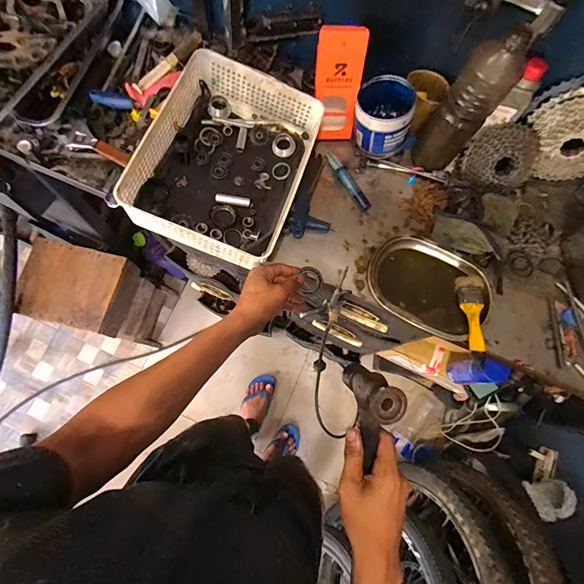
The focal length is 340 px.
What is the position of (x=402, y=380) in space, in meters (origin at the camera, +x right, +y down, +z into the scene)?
(0.450, 0.359, 1.374)

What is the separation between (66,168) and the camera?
647 mm

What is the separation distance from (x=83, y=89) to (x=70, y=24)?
10.6 centimetres

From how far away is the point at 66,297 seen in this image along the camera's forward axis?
41.16 inches

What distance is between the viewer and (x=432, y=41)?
1.727 feet

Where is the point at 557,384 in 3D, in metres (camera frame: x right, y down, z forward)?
(0.452, 0.157, 0.577)

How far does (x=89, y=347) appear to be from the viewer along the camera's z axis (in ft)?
4.62

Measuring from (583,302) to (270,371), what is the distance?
106.8 cm

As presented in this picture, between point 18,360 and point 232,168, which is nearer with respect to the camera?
point 232,168

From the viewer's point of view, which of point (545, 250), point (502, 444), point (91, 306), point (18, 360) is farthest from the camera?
point (18, 360)

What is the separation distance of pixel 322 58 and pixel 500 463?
137.0 cm

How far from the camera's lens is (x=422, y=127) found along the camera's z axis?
24.98 inches

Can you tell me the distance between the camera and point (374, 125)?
586 mm

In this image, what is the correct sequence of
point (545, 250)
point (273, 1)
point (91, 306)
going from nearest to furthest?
point (273, 1) → point (545, 250) → point (91, 306)

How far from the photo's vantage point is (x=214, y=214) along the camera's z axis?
0.59 m

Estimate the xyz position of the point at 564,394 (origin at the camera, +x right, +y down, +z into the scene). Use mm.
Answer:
(841, 315, 1045)

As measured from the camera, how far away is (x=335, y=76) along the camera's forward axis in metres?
0.57

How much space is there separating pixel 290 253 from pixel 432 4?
42.6cm

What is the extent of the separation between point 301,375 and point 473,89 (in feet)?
3.70

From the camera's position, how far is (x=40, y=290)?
1043 mm

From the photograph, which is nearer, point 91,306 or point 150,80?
point 150,80

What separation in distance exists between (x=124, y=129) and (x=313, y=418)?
3.784 ft

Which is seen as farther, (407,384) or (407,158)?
(407,384)
